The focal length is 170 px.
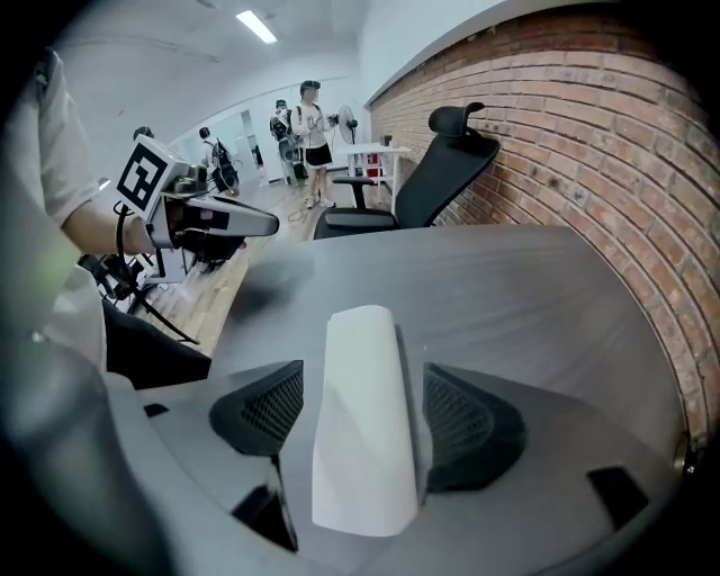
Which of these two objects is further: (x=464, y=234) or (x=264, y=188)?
(x=264, y=188)

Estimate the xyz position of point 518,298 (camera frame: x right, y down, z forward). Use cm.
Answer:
(19.0, 1.9, 16.3)

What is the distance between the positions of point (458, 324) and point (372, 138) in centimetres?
398.0

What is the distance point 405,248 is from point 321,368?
18.8 centimetres

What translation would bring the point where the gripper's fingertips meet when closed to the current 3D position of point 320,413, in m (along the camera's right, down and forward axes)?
(-0.025, 0.048, 0.004)

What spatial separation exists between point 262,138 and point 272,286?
4.947m

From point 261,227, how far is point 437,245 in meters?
0.237

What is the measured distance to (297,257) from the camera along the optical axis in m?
0.243

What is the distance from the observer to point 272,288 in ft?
0.671

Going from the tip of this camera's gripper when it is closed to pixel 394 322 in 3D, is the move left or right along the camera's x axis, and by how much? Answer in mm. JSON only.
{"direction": "right", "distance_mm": 39}

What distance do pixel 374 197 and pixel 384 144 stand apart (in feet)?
3.509

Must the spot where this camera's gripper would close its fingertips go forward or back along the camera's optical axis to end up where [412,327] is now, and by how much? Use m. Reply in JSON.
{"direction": "forward", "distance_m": 0.050}

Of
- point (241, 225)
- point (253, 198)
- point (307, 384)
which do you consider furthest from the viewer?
point (253, 198)

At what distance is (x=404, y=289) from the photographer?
0.188 meters

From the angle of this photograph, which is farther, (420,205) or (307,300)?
(420,205)

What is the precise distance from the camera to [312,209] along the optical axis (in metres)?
2.253

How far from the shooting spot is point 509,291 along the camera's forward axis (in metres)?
0.171

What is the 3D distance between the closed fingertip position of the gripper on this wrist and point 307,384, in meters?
0.056

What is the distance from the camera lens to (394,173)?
4.129 feet

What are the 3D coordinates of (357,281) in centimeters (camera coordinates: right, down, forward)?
(-0.5, -0.1, 20.2)

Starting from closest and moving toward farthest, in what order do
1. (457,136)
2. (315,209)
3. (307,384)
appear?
(307,384)
(457,136)
(315,209)

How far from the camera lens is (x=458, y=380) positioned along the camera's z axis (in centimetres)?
5.6

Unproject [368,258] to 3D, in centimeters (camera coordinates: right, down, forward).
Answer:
(0.9, -3.4, 22.9)

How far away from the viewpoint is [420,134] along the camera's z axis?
106.9cm

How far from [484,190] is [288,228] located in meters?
1.960

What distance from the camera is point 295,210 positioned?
228.9cm

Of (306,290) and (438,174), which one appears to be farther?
(438,174)
